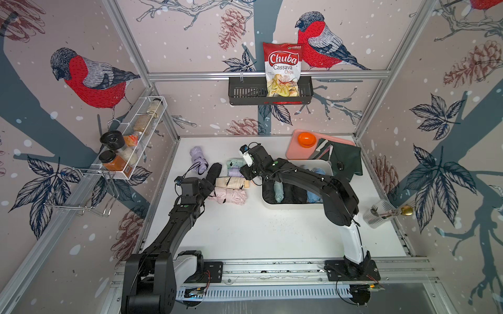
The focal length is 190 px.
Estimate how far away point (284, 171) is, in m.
0.649
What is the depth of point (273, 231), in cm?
85.5
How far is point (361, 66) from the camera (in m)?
0.955
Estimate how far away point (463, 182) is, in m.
0.637
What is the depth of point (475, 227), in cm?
60.8
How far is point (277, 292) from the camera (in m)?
0.708
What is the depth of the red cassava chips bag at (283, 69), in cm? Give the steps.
Edges: (283, 42), (283, 96)
Real size ≈ 23.4 cm
Size in the image = 96 - 42 = 54 px
Distance from the camera = focal length * real size / size in the image = 190 * 23.4 / 54 = 82.3 cm
